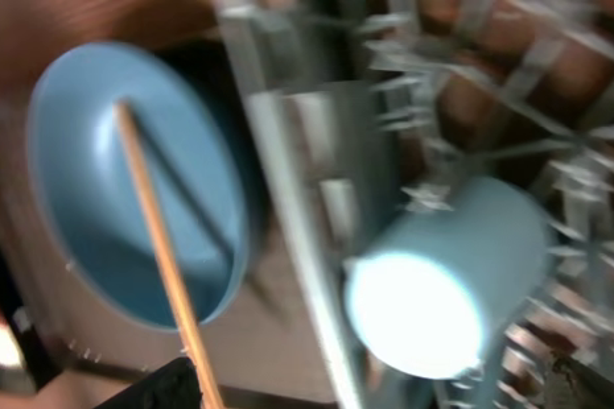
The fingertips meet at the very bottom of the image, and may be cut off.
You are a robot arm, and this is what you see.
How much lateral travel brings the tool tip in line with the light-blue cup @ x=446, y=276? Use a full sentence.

To be in line with the light-blue cup @ x=446, y=276, the fingertips should slide 2.9 cm to the right.

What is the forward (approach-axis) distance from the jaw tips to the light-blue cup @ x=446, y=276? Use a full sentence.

The axial distance from the jaws to the light-blue cup @ x=446, y=276 is 5.7 cm.

